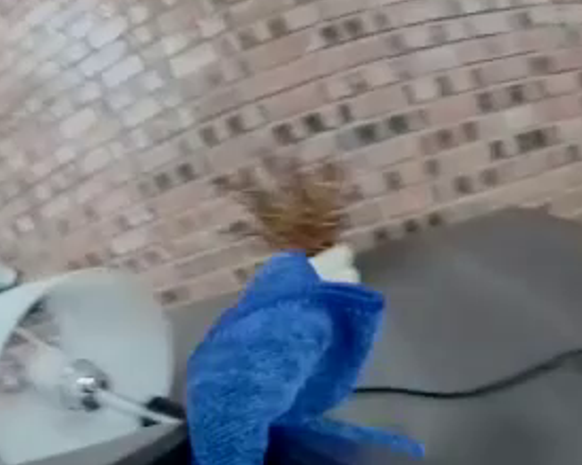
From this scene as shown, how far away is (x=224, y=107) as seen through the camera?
0.743 m

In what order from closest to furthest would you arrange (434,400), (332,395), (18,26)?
1. (332,395)
2. (434,400)
3. (18,26)

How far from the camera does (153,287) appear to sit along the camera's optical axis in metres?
0.849

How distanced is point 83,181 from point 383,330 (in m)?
0.836

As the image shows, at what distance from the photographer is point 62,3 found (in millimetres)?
656

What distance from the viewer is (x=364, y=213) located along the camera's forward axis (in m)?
0.798

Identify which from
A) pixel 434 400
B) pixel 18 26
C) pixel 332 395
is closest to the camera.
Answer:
pixel 332 395

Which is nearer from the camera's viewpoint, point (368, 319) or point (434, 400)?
point (368, 319)

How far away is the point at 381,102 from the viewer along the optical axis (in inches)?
29.25

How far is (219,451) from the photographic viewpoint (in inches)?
3.34

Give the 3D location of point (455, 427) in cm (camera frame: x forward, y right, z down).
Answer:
(22.8, 14.1, 15.3)

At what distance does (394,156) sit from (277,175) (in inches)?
11.11

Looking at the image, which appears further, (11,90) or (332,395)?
(11,90)

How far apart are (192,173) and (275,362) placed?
0.743 meters

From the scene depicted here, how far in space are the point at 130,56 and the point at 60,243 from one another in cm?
58.7

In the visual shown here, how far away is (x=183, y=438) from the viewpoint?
8.5cm

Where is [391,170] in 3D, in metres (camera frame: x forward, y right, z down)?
(0.777, 0.243, -0.148)

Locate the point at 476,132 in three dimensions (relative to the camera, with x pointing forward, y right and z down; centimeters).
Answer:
(75.5, 46.0, -24.6)

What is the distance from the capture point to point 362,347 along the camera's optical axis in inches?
4.66

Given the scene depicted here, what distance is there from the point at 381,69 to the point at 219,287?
26.84 inches

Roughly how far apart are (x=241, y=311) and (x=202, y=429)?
0.042 m

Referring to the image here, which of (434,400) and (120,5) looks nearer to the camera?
(434,400)

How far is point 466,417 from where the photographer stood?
235mm
